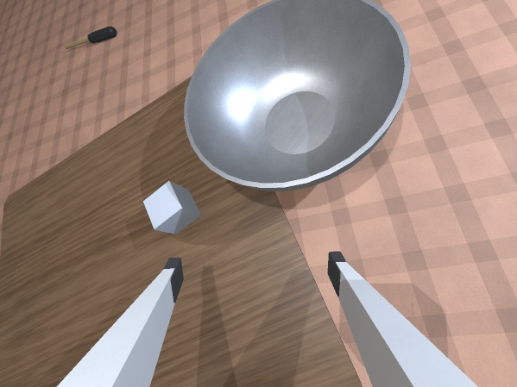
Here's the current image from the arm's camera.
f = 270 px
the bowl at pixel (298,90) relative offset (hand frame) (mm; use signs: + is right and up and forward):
[+40, +108, +105]
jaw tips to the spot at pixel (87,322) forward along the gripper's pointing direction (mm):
53
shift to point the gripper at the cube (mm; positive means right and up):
[-67, +16]
